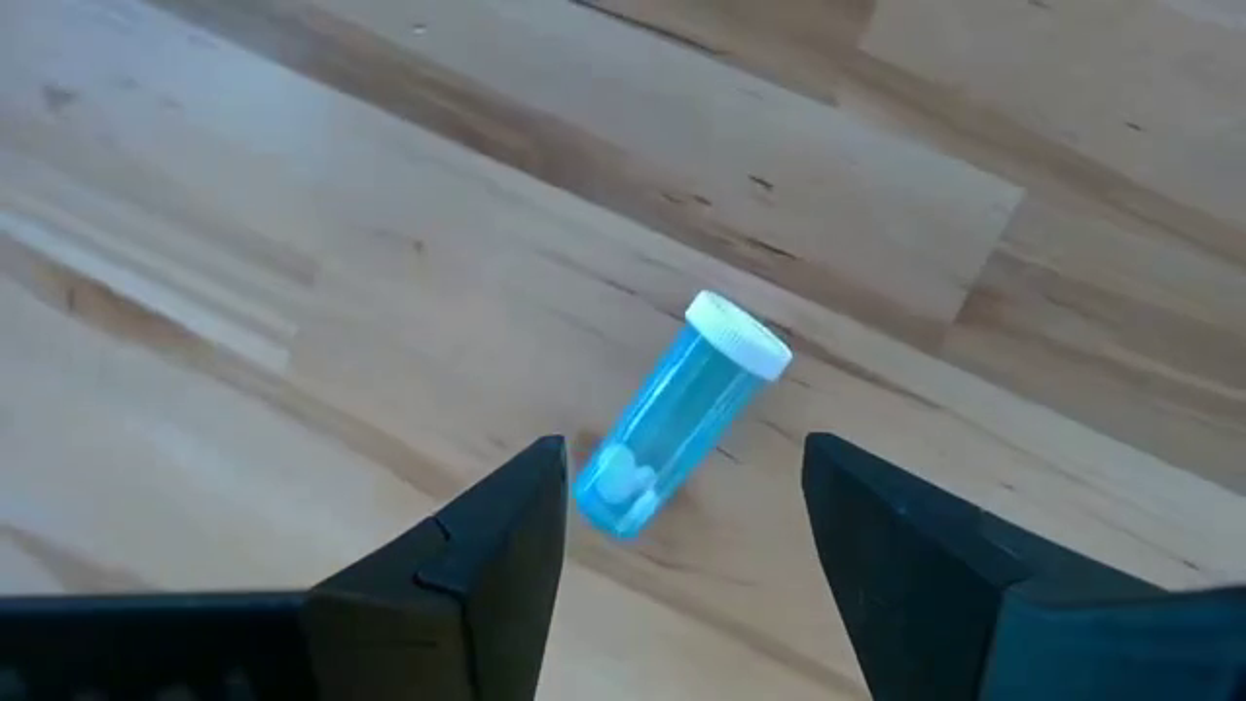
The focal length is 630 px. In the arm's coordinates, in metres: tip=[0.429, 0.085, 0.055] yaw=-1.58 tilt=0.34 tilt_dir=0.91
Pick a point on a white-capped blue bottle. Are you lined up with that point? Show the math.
White-capped blue bottle: pixel (725, 359)
Going straight down, the gripper lands at: (729, 398)
Offset right in the image ≈ -0.001 m
Offset up in the image ≈ 0.010 m
Image right, in the arm's axes = (cos(yaw), sin(yaw)) = (cos(-1.58), sin(-1.58)) = (-0.009, -1.000)
Image up, in the arm's axes = (-sin(yaw), cos(yaw)) = (1.000, -0.009)
Move = offset right · image right + offset up · image up = -0.001 · (-0.009, -1.000) + 0.010 · (1.000, -0.009) = (0.010, 0.001) m
Goal = tip + move = (0.429, 0.085) + (0.010, 0.001) = (0.439, 0.086) m
Length of the move = √(0.010² + 0.001²) = 0.010 m
Lined up (within 0.02 m)? 0.010 < 0.02, so yes
